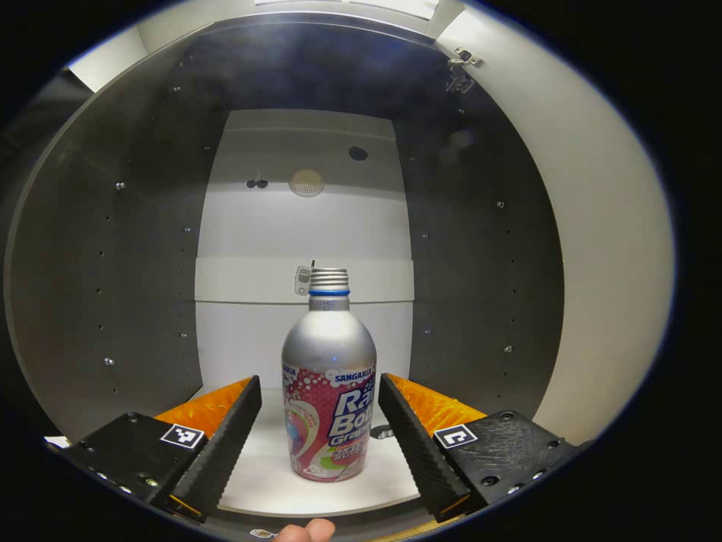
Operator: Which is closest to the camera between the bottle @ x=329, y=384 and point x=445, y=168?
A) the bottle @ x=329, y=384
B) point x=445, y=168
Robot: A
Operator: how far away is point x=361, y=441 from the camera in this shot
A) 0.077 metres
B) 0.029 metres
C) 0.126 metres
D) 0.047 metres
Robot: C
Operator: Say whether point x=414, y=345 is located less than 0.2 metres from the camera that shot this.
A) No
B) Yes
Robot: A
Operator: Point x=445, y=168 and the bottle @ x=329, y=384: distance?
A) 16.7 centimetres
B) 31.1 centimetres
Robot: B
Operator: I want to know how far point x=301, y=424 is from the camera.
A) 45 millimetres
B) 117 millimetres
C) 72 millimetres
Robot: B
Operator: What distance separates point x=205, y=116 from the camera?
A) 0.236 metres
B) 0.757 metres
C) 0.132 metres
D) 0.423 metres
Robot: A
